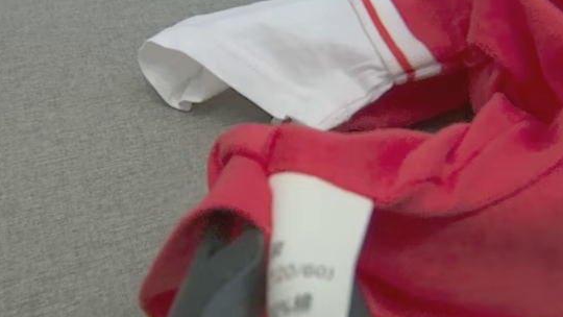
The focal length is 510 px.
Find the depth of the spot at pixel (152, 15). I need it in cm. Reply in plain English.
The spot at pixel (152, 15) appears at a camera distance of 29.4 cm.
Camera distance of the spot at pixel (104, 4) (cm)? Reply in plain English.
Seen from the camera, the spot at pixel (104, 4) lies at a depth of 30.1 cm.
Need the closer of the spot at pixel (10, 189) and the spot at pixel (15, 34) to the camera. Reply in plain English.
From the camera's viewpoint, the closer of the spot at pixel (10, 189) and the spot at pixel (15, 34) is the spot at pixel (10, 189).
